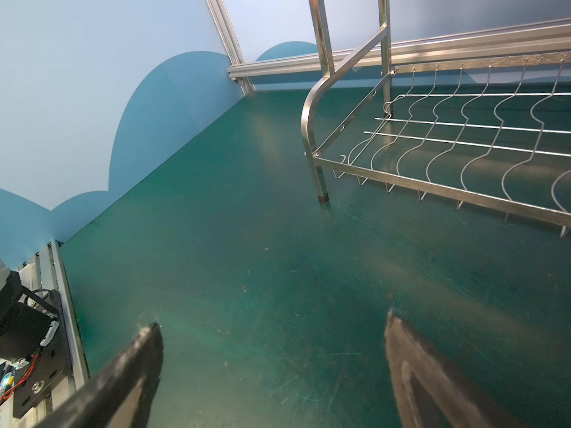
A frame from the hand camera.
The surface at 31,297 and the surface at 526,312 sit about 61.9 centimetres from each other.
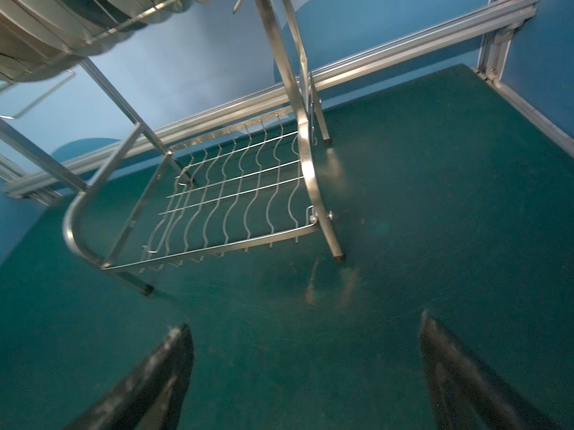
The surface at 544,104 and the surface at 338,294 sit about 42.7 centimetres from each other.
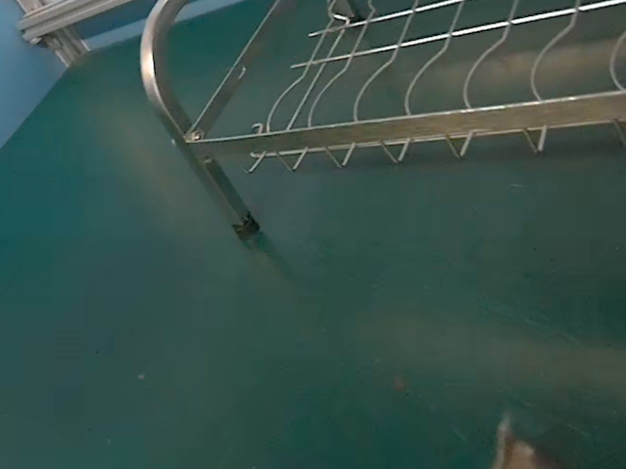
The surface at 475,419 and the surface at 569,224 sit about 10.4 centimetres from each other.
